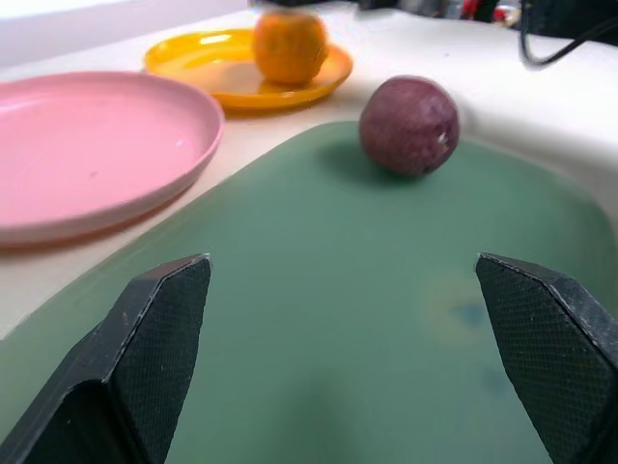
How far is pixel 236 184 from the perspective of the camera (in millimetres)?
239

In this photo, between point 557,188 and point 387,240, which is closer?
point 387,240

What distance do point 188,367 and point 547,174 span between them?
0.27 meters

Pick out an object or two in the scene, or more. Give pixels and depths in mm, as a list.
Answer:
- orange ball (290, 44): 336 mm

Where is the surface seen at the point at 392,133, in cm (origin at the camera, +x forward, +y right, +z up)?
(22.5, 4.9, 5.9)

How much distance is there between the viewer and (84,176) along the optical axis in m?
0.24

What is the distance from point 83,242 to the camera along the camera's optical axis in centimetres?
19.8

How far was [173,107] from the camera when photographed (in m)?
0.30

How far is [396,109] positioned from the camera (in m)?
0.22

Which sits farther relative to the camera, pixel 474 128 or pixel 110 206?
pixel 474 128

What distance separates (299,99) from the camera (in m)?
0.33

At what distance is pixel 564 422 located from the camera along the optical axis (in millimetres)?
67

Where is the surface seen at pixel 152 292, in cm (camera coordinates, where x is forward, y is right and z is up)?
(7.1, -2.9, -1.1)

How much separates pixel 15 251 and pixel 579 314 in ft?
0.76

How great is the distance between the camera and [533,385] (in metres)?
0.08

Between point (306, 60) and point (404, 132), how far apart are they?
0.554 ft

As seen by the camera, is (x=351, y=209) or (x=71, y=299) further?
(x=351, y=209)

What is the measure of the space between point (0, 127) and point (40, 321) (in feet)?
0.65
